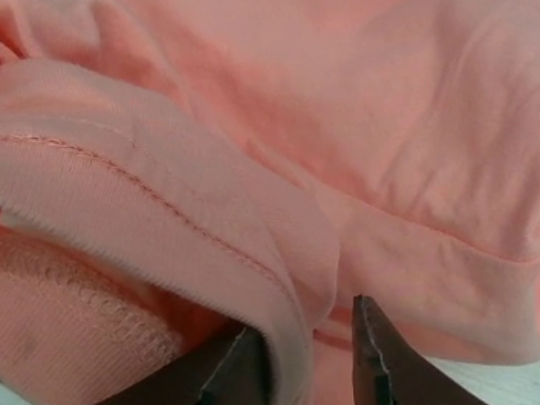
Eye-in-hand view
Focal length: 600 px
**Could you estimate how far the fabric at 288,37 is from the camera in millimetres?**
about 203 millimeters

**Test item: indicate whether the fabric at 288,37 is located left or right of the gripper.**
left

